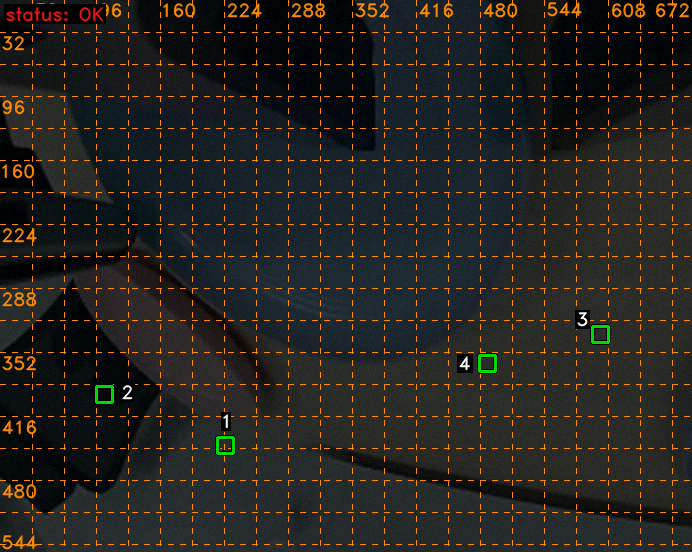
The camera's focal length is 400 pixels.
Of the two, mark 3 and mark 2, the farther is mark 2.
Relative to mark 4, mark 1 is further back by 92.8 centimeters.
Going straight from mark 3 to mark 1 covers 119.7 centimeters.
